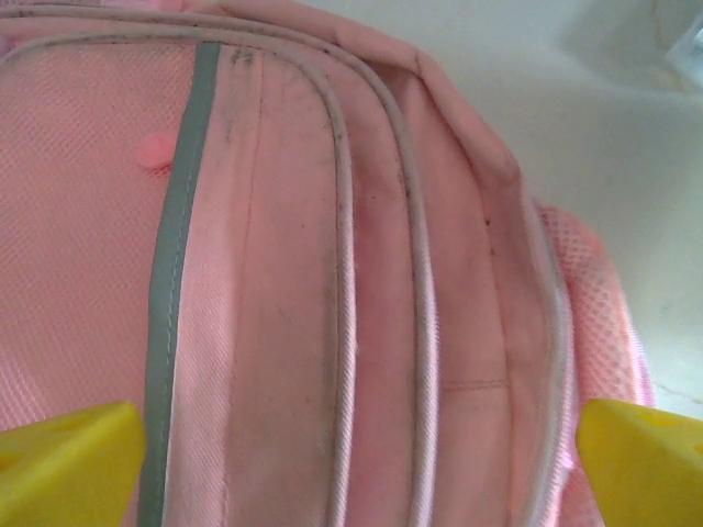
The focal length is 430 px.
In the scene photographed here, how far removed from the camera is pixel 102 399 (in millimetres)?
131

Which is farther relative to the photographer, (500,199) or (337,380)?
(500,199)

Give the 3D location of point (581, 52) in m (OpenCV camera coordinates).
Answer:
(0.129, -0.117, 0.240)

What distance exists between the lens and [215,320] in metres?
0.12

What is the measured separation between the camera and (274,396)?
0.12 meters

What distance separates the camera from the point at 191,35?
152 mm

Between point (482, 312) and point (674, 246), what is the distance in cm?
14.1

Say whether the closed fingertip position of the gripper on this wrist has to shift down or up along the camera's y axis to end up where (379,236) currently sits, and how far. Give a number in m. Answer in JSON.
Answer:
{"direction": "up", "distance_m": 0.042}

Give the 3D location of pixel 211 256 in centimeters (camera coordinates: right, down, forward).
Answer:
(-4.2, -0.1, 12.7)

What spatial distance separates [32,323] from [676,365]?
0.880 ft

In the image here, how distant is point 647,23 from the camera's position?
24.0 cm

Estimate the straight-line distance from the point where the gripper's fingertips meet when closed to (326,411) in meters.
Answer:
0.03

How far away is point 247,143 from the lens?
0.13m

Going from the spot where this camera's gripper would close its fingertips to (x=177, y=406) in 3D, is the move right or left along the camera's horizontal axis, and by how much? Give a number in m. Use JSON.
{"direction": "left", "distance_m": 0.050}

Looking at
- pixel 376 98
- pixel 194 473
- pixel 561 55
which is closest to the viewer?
pixel 194 473

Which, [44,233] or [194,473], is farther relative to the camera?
[44,233]

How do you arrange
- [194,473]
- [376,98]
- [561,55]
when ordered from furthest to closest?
[561,55] → [376,98] → [194,473]

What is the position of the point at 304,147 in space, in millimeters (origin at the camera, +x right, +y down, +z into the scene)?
(-15, -34, 131)

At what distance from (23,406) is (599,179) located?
264 mm

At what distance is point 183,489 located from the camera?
0.12 m

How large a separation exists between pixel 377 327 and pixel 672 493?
75mm

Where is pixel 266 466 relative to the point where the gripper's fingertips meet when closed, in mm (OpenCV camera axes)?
(-25, 21, 23)

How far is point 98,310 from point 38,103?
8.1 centimetres

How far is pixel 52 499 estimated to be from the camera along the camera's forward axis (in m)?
0.07

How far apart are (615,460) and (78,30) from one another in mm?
214

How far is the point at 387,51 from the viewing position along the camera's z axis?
15.0 centimetres
